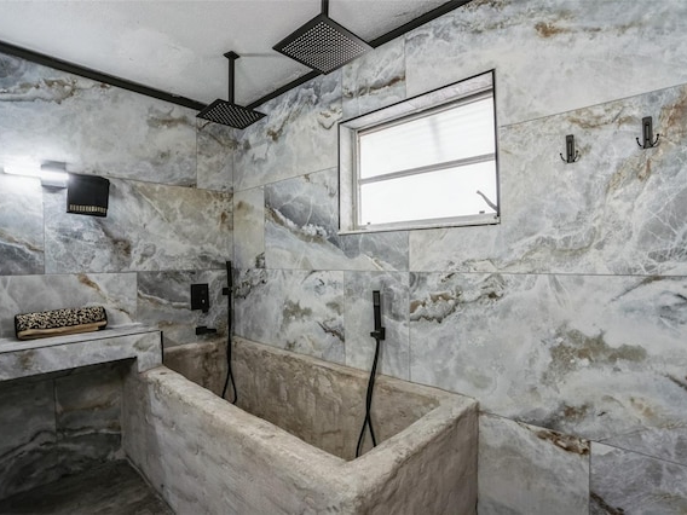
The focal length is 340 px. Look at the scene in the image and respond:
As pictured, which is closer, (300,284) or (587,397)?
(587,397)

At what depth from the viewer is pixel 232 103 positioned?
84.9 inches

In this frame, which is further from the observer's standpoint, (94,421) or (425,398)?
(94,421)

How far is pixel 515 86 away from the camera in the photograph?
1.49 m

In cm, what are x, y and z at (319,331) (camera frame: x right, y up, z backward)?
(-15, -50, -228)

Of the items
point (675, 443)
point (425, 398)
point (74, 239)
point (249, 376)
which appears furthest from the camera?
point (249, 376)

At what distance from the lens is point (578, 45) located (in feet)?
4.36

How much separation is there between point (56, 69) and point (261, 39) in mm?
1370

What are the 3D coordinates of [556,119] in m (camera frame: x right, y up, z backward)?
(0.88, 0.57, -1.38)

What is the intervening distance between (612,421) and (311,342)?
1.63m

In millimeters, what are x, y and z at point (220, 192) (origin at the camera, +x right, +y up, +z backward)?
(-1055, 558, -2980)

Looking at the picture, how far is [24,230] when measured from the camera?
2097 mm

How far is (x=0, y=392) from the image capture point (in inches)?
80.3

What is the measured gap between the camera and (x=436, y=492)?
1268 millimetres

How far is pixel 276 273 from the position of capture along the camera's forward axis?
2.60 m

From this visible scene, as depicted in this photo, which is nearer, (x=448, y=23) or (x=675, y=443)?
(x=675, y=443)

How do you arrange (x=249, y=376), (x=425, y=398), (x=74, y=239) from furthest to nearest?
(x=249, y=376) → (x=74, y=239) → (x=425, y=398)

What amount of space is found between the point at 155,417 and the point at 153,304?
93 centimetres

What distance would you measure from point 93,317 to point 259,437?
5.43 feet

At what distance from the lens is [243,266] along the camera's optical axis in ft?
9.52

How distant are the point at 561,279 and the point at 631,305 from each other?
0.24m

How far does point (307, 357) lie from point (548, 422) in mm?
1437

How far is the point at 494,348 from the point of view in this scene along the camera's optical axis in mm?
1537
